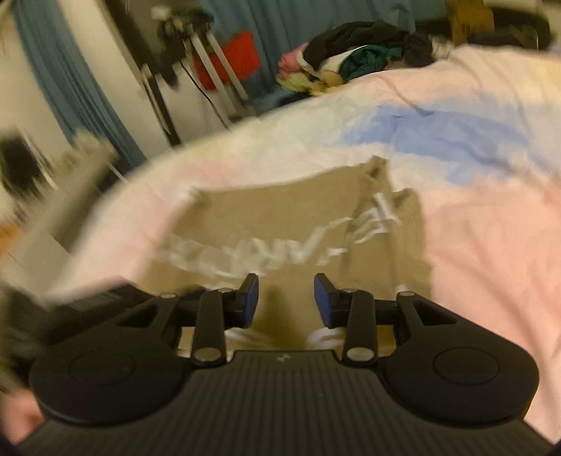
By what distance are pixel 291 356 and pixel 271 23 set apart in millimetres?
1514

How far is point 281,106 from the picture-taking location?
44.59 inches

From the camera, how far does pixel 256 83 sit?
1.310m

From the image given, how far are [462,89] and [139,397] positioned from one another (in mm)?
528

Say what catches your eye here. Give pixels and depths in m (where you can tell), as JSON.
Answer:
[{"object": "tripod", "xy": [210, 70], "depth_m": 0.854}, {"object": "tan T-shirt", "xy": [281, 218]}, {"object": "pastel duvet", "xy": [473, 228], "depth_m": 0.191}]

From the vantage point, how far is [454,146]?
0.273m

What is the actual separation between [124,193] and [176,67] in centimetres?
116.8

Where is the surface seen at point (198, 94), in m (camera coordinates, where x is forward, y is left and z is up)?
(1.412, 0.537, 0.764)

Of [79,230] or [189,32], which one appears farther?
[79,230]

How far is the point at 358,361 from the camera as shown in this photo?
55 millimetres

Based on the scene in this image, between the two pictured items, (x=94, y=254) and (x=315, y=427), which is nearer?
(x=315, y=427)

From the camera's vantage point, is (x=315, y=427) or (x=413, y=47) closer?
(x=315, y=427)

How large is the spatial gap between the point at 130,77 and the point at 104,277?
1.554 meters

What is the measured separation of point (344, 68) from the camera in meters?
0.924

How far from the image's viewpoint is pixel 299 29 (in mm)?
1144

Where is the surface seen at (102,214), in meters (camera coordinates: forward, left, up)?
(0.532, 0.456, 0.009)

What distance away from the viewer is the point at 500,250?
164 millimetres

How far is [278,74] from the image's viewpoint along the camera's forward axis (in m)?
1.288
